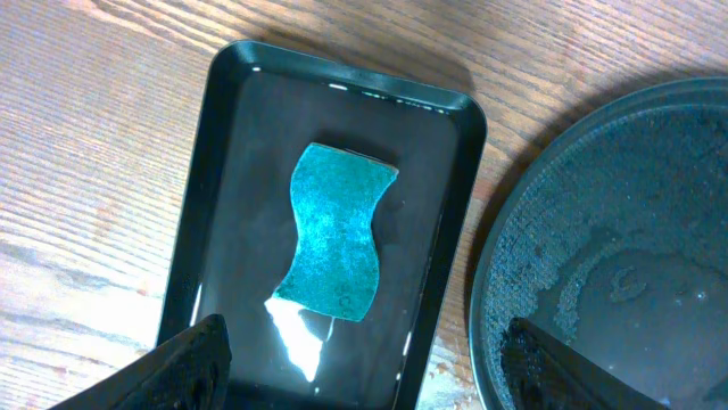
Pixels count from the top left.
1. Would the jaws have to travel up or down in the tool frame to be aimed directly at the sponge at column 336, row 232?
Down
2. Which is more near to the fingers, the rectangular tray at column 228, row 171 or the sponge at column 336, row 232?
The sponge
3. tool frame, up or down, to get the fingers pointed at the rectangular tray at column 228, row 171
Down
